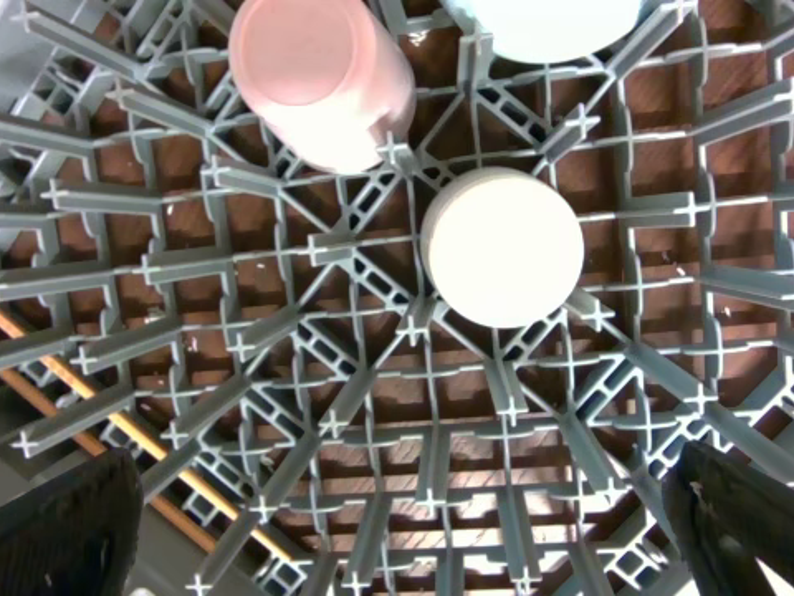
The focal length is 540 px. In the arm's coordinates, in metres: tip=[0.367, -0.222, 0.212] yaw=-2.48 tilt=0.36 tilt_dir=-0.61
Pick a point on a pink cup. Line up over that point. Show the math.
Pink cup: pixel (325, 80)
Where the gripper would land: (439, 327)
Error right in the image ≈ -0.039 m
Error up in the image ≈ 0.104 m
Image right, in the arm's axes = (cos(yaw), sin(yaw)) = (cos(-2.48), sin(-2.48)) = (-0.789, -0.614)
Image up, in the arm's axes = (-sin(yaw), cos(yaw)) = (0.614, -0.789)
Move = error right × image right + error up × image up = -0.039 × (-0.789, -0.614) + 0.104 × (0.614, -0.789) = (0.095, -0.058) m
Target = tip + move = (0.367, -0.222) + (0.095, -0.058) = (0.462, -0.280) m
Distance to move = √(0.095² + (-0.058)²) = 0.111 m
Already lined up (within 0.02 m)? 0.111 ≥ 0.02, so no
